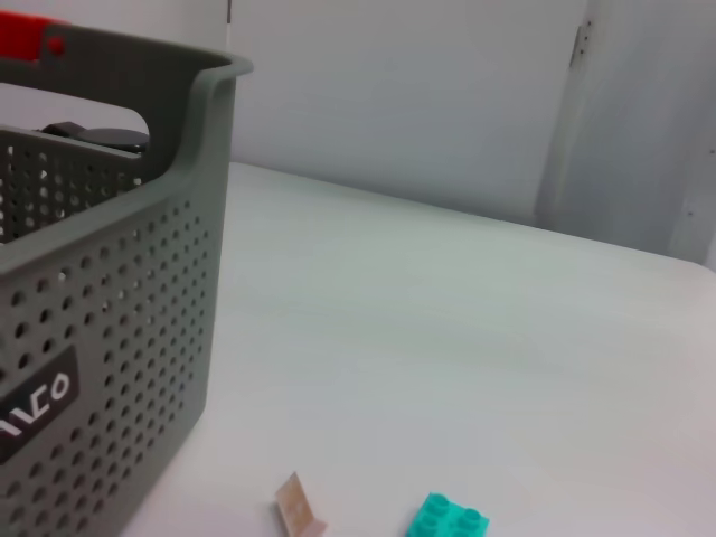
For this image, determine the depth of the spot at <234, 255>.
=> 23.4 in.
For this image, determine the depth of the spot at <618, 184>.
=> 31.7 in.
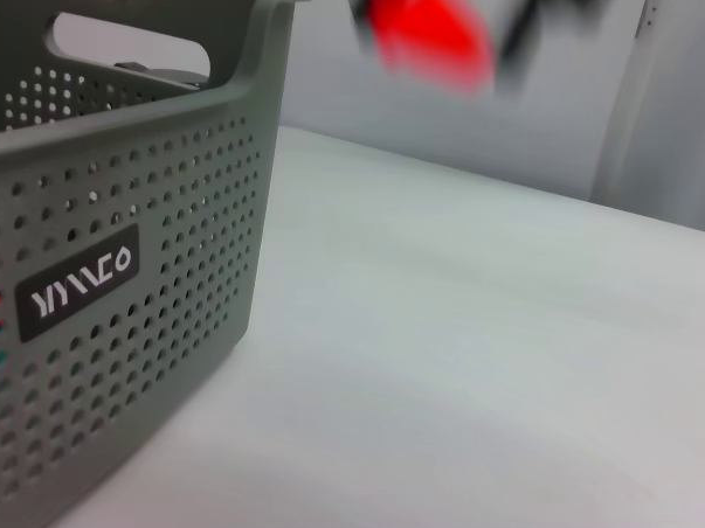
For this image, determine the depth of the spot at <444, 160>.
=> 34.5 in.
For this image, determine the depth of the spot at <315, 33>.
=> 34.1 in.
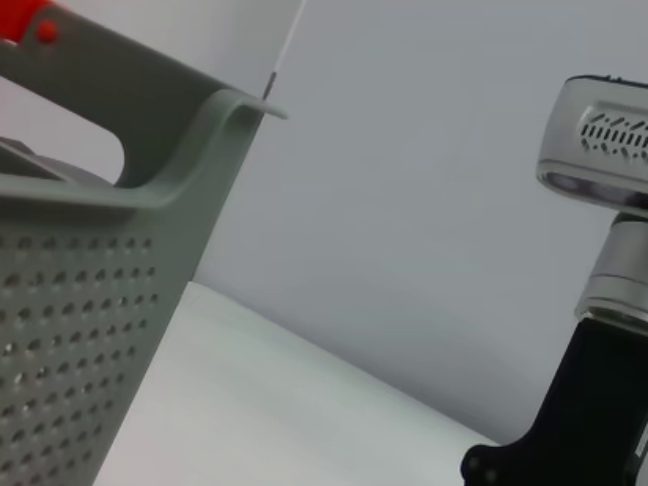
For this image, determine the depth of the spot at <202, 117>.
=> 11.5 in.
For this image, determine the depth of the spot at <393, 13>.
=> 33.3 in.
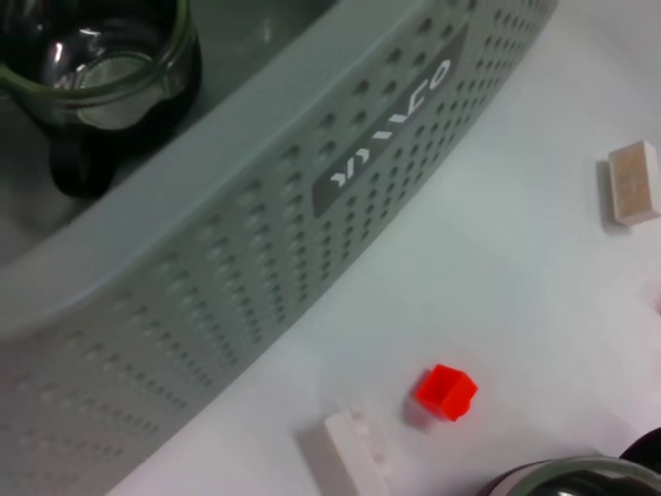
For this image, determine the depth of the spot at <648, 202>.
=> 9.8 in.
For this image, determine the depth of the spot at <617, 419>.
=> 9.2 in.
